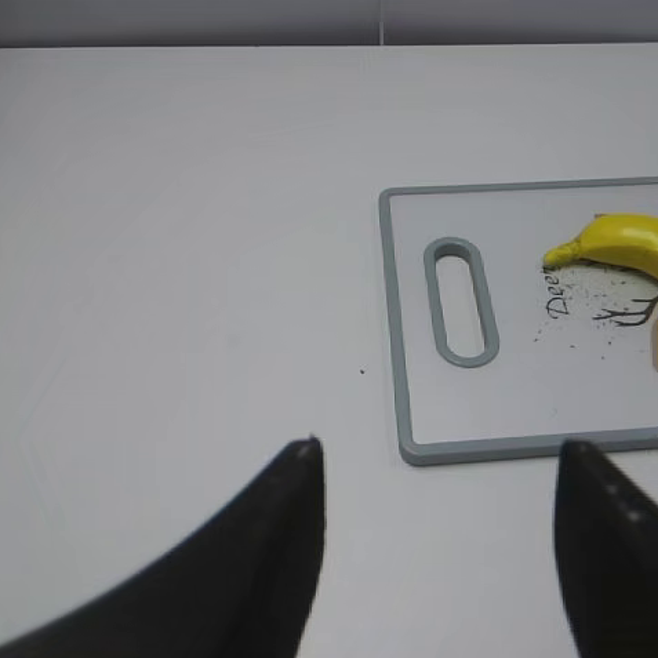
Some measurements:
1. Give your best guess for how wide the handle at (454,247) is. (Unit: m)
approximately 0.040 metres
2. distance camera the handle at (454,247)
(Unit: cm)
approximately 48.6 centimetres
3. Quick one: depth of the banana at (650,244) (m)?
approximately 0.448 metres
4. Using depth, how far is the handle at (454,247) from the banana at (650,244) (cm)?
approximately 13.3 centimetres
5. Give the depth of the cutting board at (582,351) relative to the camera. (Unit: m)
approximately 0.426 metres
